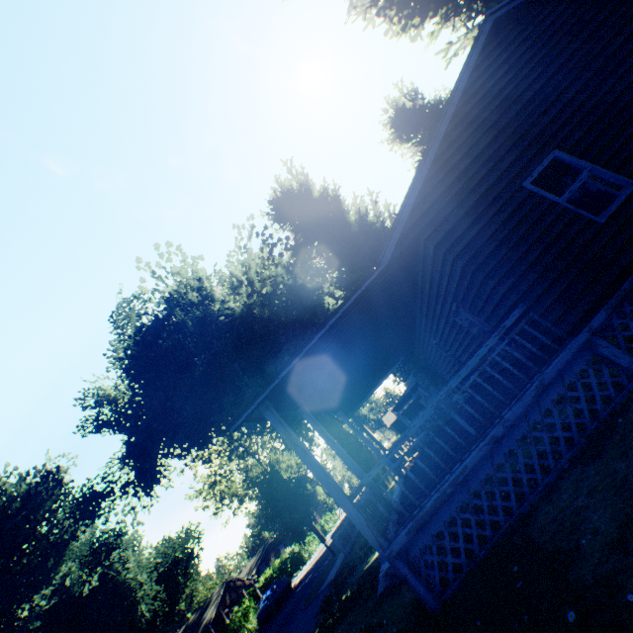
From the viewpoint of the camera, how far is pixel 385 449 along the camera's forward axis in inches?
585

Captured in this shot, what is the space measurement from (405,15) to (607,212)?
13.3m

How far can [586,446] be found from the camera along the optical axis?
16.0 feet

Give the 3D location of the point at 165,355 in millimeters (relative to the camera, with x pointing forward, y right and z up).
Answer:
(23000, -10961, -2839)

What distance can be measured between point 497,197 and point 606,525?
226 inches

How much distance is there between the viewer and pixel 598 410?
5.13 metres

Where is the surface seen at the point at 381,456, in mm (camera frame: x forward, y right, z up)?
(12562, 2571, -5555)

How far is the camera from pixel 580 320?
5508 millimetres

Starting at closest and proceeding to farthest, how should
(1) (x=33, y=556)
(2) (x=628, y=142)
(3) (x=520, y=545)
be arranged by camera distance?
1. (3) (x=520, y=545)
2. (2) (x=628, y=142)
3. (1) (x=33, y=556)

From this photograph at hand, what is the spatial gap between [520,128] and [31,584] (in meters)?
42.2

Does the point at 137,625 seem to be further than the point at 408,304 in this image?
Yes

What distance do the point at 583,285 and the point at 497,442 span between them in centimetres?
320

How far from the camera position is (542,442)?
21.5 ft

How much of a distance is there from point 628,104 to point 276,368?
2572 cm

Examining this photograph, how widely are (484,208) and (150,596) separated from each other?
5736 cm

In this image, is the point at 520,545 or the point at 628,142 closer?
the point at 520,545

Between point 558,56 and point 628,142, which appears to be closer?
point 628,142

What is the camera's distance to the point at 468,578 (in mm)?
4797

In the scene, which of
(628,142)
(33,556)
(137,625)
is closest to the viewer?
(628,142)

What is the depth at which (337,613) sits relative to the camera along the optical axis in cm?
988

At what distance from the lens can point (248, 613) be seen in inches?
1162

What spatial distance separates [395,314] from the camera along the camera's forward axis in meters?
9.78

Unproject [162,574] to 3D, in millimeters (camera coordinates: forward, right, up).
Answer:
(46469, -22581, -37828)
